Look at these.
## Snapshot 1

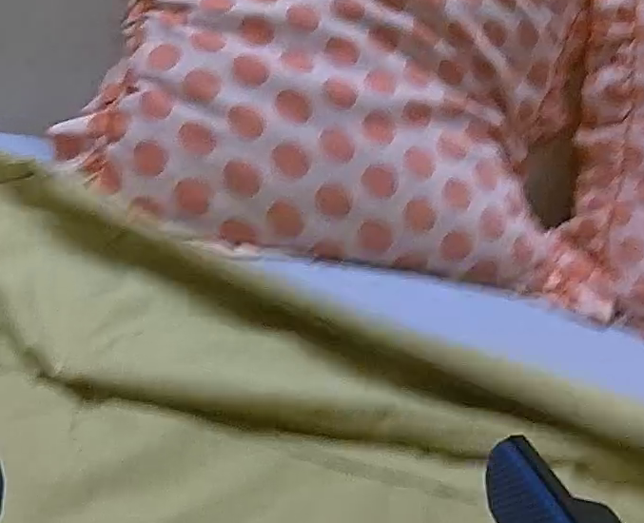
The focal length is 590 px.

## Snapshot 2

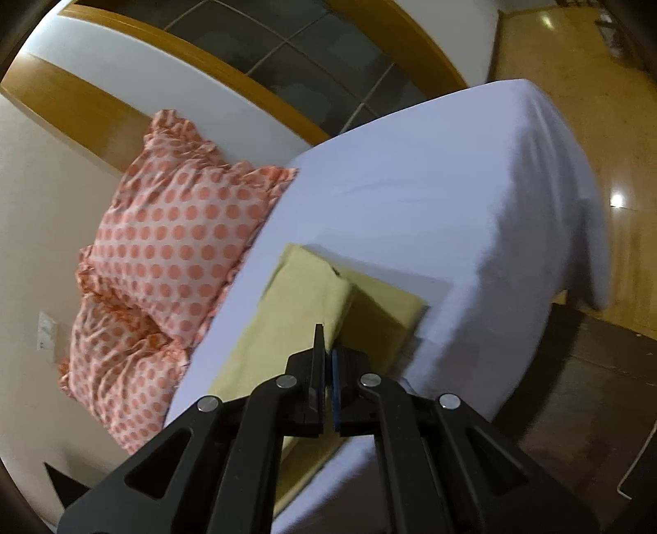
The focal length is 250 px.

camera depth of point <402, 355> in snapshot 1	306 mm
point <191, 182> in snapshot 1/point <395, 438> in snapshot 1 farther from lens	point <191, 182> in snapshot 1
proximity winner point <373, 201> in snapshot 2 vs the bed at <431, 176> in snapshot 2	the bed at <431, 176> in snapshot 2
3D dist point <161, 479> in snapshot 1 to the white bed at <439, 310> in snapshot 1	277 mm
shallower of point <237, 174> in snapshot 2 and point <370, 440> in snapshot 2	point <370, 440> in snapshot 2
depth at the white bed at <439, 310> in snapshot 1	442 mm
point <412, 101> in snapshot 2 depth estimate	1223 mm
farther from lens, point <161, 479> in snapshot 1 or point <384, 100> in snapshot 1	point <384, 100> in snapshot 1
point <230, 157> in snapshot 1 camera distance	427 mm
